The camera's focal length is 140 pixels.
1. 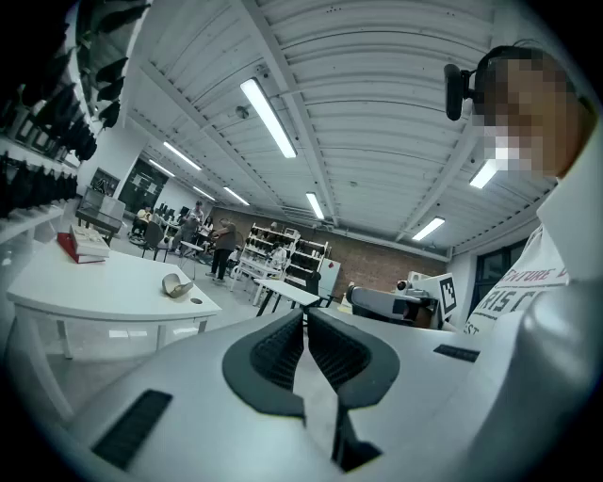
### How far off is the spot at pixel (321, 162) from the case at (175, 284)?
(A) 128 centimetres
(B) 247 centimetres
B

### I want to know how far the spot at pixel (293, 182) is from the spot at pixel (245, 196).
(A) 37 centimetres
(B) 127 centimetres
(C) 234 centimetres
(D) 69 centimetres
C

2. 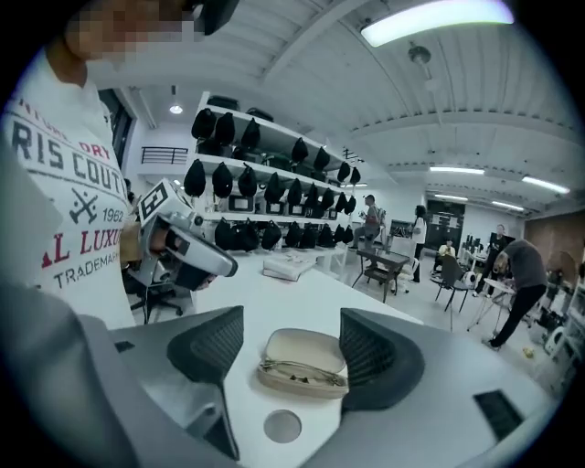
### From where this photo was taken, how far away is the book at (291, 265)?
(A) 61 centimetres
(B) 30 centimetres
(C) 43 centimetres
A

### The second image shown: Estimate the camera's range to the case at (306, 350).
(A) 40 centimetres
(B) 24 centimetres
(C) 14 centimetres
B

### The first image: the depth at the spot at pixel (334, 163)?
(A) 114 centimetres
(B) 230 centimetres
B

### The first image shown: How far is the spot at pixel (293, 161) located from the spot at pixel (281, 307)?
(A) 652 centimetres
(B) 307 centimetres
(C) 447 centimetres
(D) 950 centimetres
B

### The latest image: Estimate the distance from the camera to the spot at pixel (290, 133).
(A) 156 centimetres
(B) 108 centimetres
B

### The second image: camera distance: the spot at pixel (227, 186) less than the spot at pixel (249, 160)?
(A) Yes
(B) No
A

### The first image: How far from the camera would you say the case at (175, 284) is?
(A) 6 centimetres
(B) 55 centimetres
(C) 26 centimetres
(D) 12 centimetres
B

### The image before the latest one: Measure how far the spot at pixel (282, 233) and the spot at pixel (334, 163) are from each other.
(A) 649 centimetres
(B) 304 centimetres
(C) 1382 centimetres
B

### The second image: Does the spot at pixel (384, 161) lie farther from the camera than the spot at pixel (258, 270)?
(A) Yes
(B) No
A

